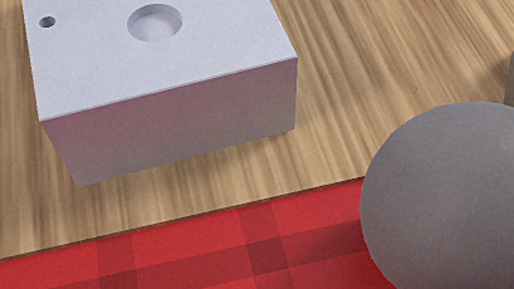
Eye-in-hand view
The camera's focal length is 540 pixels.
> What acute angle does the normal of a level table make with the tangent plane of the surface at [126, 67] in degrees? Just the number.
90
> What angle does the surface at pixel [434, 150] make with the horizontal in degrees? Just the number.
33
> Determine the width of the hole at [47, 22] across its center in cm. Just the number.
0.6
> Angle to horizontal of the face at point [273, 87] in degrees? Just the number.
90
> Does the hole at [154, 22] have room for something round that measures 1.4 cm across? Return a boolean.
True
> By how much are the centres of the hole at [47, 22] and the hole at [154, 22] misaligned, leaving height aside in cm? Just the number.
4.0
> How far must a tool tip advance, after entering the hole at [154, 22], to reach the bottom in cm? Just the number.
0.4
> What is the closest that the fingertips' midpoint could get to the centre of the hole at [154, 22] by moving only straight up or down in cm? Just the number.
13.7
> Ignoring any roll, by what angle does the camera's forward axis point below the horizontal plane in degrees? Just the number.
53
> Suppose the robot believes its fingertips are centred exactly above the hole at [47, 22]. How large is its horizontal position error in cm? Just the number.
15.3
